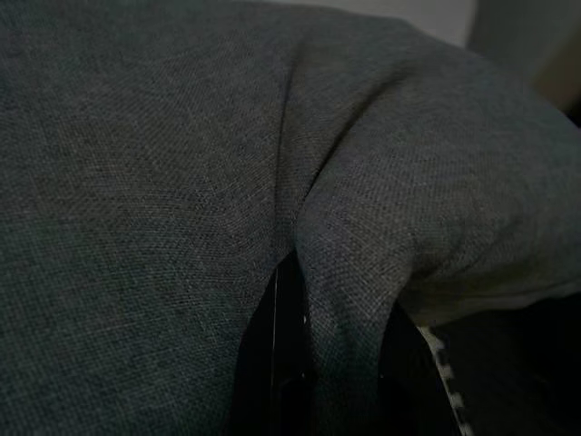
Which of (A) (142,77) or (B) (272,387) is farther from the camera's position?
(A) (142,77)

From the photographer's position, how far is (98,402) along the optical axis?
0.229 ft

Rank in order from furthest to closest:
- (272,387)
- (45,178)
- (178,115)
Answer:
(178,115) → (45,178) → (272,387)

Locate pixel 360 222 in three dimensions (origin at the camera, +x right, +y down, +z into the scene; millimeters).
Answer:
(15, 1, 79)

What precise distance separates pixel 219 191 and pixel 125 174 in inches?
0.94

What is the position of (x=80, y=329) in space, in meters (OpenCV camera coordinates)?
(-0.042, 0.023, 0.073)

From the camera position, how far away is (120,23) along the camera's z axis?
4.69 inches

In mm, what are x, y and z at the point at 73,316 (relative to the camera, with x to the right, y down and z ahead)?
(-44, 20, 74)

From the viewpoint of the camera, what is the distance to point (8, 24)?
0.103 m

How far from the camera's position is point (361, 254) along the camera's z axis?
0.242 feet

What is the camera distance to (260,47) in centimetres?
13.4

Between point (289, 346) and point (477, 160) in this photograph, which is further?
point (477, 160)

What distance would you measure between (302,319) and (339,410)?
0.018 m

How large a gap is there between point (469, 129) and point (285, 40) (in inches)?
2.98

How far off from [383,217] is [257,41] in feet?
0.302

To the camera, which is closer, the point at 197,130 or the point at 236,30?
the point at 197,130

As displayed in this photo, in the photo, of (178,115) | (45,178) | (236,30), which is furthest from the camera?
(236,30)

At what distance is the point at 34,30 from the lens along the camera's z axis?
0.106 m

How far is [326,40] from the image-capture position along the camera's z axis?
0.472 ft

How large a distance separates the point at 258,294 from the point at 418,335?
1.66 inches

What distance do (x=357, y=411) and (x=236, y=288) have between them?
0.040 metres

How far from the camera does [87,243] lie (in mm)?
81

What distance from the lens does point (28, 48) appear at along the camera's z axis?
0.335ft
